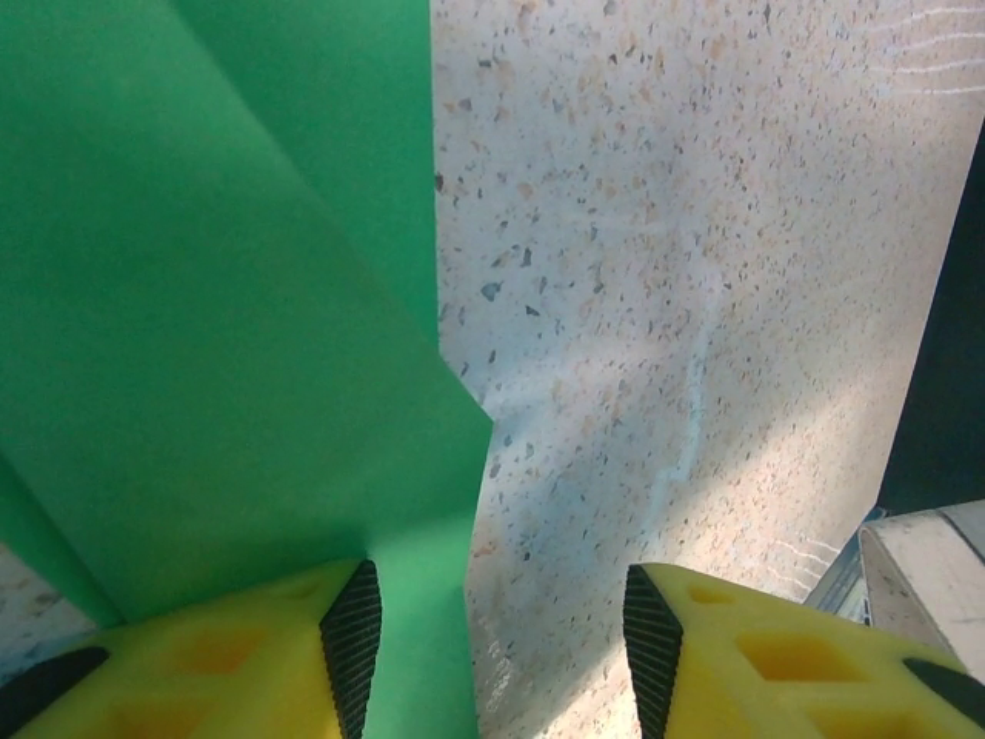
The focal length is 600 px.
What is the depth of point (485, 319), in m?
0.102
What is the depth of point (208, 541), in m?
0.073
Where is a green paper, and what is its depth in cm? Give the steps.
Position in the image: (231, 416)
Edges: (49, 517), (368, 271)
Span in pixels = sqrt((368 - 49)^2 + (517 - 271)^2) = 403 px
Real span: about 4.4 cm
Distance = focal length * real span / span in pixels = 600 * 4.4 / 403 = 6.6 cm
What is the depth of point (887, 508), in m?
0.561
